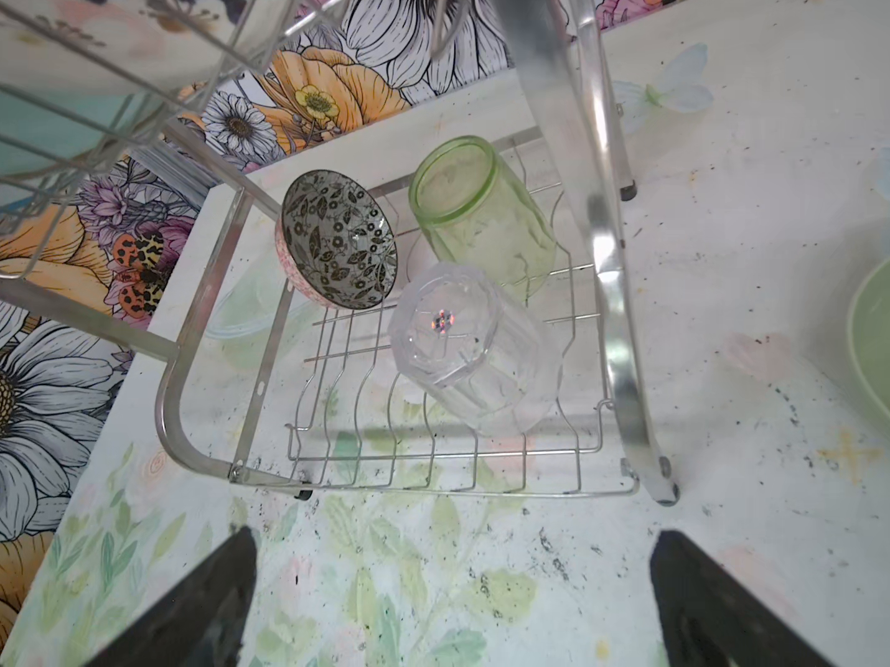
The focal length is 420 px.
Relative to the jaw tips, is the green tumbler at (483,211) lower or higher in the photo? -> The green tumbler at (483,211) is higher in the photo.
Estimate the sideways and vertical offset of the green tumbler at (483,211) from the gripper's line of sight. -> Shift 2.1 cm right and 2.7 cm up.
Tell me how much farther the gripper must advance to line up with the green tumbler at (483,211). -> Close to 18.7 cm.
